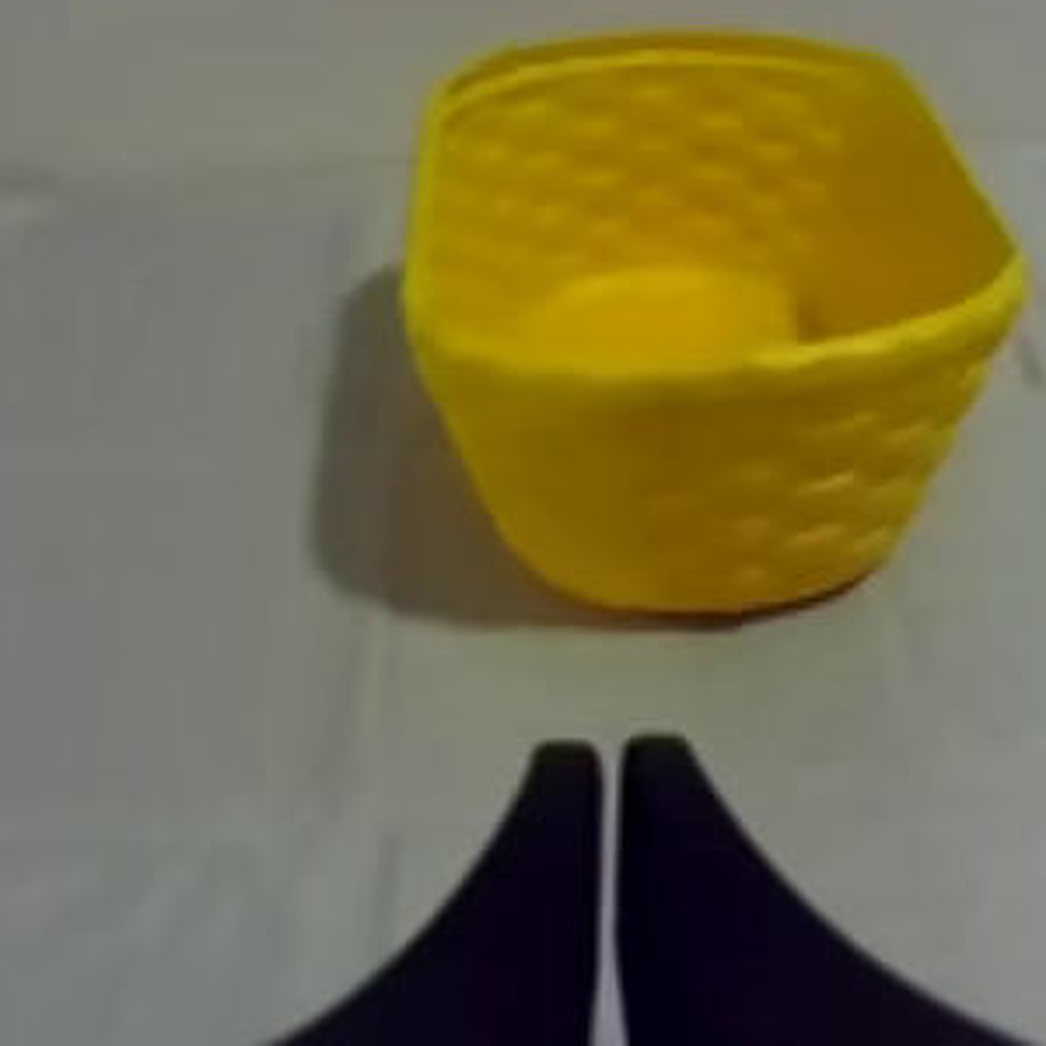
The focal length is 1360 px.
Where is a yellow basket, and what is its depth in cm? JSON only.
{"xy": [701, 481], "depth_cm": 39.2}
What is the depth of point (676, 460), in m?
0.39
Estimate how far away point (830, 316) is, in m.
0.56
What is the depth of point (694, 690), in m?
0.43
